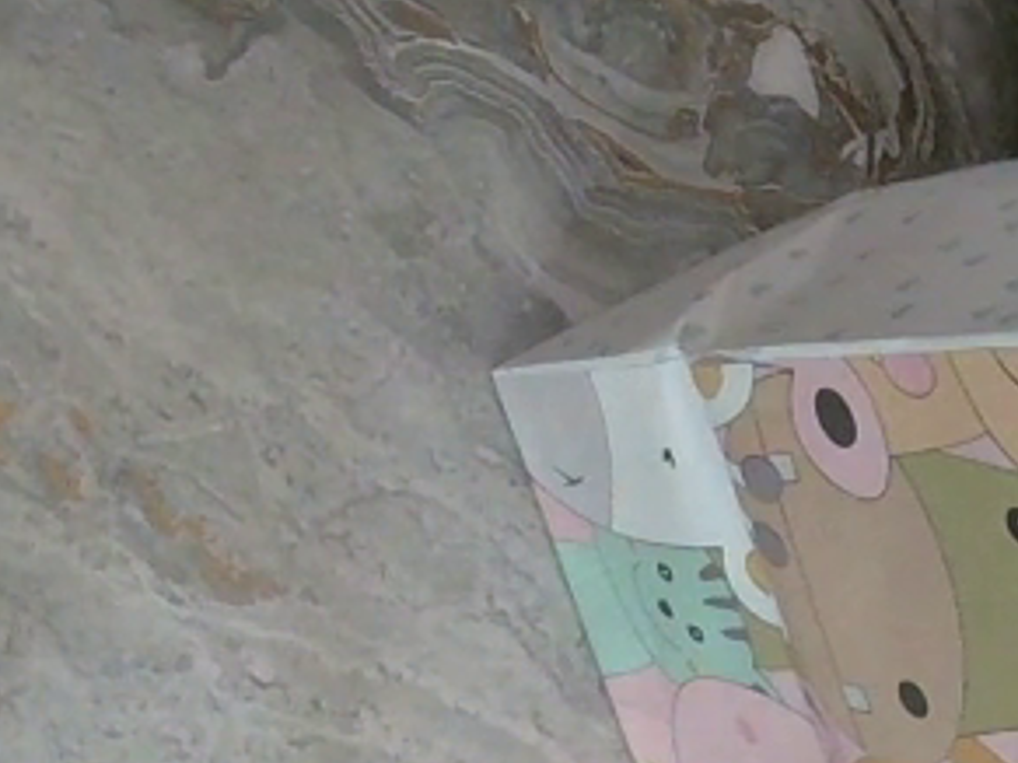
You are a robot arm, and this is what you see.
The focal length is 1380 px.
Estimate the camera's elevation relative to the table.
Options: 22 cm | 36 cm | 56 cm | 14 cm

22 cm

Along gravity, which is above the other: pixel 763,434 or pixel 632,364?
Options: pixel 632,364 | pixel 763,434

pixel 763,434

